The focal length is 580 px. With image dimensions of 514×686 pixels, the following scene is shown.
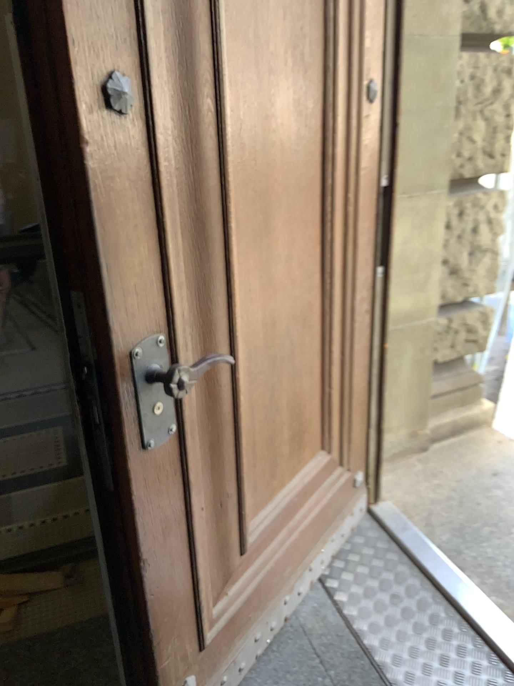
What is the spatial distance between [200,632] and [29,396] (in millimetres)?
2346

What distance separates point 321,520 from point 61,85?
4.80 ft

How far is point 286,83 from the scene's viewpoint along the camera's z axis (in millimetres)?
1224

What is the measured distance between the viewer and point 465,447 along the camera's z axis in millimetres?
2596

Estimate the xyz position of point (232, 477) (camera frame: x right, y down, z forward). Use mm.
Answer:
(-57, 309, 1316)

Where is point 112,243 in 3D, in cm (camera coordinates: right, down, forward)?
(-22, -15, 89)

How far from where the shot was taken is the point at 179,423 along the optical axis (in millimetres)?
1106

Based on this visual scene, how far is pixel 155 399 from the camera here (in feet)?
3.38

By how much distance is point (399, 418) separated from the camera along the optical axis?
2.44m

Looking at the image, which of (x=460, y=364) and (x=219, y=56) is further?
(x=460, y=364)

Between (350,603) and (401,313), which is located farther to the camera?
(401,313)

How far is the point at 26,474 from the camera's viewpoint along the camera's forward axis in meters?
2.62

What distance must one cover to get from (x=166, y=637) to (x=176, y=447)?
423mm

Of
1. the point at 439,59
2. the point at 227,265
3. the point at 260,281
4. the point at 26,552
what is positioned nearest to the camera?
the point at 227,265

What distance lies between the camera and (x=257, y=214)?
3.96 ft

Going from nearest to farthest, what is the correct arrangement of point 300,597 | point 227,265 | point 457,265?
point 227,265 → point 300,597 → point 457,265

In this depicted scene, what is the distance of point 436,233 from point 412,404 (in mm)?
725

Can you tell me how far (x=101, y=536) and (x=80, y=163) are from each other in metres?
0.68

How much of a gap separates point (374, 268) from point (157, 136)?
1065 millimetres

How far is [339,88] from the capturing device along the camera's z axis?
55.7 inches

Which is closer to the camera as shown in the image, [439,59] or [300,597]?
[300,597]

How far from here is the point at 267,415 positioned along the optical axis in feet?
4.61

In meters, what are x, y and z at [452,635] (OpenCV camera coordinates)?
(0.57, 0.87, 1.70)
